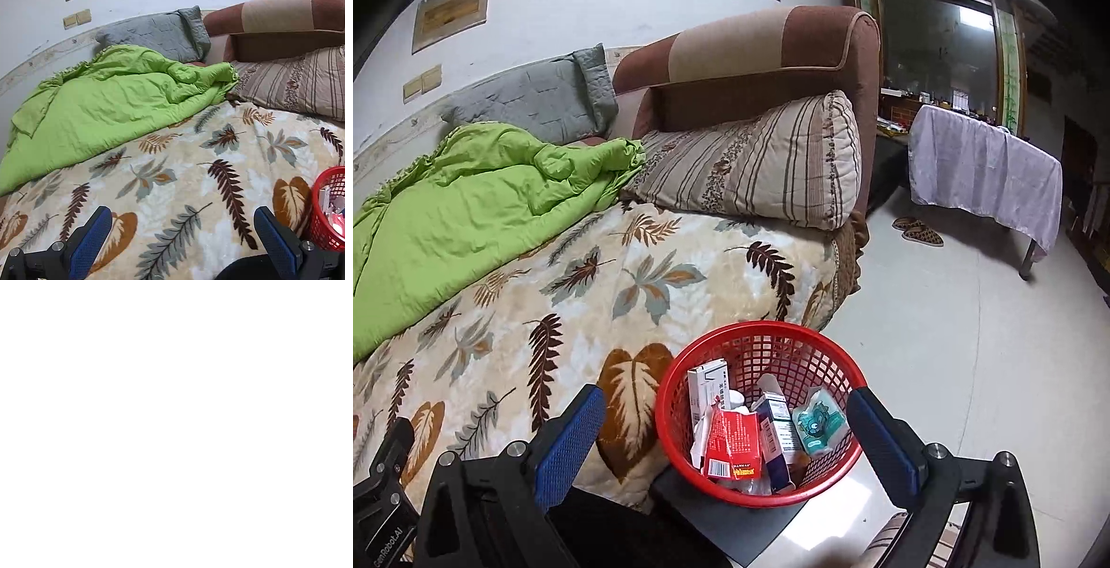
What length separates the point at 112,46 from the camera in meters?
0.82

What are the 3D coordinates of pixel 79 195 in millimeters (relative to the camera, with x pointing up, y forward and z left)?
(-148, 430, 263)

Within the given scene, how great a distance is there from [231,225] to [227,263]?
0.220 feet

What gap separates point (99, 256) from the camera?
0.805 feet

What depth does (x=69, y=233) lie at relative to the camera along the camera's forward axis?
1.007 ft

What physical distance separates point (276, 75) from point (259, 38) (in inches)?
11.93

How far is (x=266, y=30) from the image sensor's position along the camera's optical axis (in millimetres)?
679

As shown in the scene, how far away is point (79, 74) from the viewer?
33.20 inches

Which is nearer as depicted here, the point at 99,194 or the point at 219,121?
the point at 99,194

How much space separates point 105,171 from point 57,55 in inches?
32.23

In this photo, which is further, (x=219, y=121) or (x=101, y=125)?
(x=101, y=125)

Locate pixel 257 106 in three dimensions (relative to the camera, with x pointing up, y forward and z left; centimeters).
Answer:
(14.6, 67.0, -34.6)

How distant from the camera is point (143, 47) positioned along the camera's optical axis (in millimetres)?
883

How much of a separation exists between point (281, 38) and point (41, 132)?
3.840 ft

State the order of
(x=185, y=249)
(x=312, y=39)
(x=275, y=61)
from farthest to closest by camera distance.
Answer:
(x=275, y=61) → (x=312, y=39) → (x=185, y=249)

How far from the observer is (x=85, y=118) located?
0.68 metres

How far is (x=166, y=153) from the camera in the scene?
506 millimetres

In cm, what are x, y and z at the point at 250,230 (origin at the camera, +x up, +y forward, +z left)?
(-14.4, 24.0, -12.4)

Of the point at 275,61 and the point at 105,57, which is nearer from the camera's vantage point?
the point at 275,61

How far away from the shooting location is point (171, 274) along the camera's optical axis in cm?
20.5

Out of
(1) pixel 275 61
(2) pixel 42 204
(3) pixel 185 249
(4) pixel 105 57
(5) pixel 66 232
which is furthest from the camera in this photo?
(4) pixel 105 57

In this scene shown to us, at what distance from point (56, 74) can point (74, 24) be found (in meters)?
0.40

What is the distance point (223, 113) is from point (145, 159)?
0.35 metres
